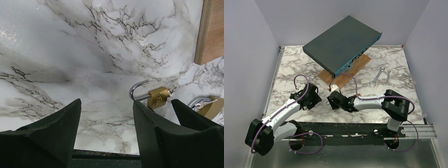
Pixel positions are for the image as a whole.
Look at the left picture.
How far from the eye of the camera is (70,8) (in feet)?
0.417

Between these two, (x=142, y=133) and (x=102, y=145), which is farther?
(x=102, y=145)

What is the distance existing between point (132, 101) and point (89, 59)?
101 millimetres

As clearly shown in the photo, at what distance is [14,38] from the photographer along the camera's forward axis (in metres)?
0.123

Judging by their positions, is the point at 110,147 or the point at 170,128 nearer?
the point at 170,128

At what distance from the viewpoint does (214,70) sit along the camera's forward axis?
0.862 ft

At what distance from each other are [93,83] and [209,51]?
0.606ft

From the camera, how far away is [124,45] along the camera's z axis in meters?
0.166

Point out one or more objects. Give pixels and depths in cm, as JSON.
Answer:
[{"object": "padlock", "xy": [158, 98], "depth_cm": 22.3}]

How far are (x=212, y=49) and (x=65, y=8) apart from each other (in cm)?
21.7

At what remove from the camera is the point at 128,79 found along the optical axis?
0.196 metres

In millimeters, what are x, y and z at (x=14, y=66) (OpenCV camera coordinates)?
(-97, -19, 134)

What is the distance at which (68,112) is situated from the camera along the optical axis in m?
0.105

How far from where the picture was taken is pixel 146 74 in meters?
0.204

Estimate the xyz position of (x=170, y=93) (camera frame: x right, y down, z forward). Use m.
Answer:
(0.103, 0.013, 0.245)

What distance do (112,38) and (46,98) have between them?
10.5cm

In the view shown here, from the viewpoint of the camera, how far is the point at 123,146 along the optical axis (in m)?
0.278

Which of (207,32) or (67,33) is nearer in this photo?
(67,33)
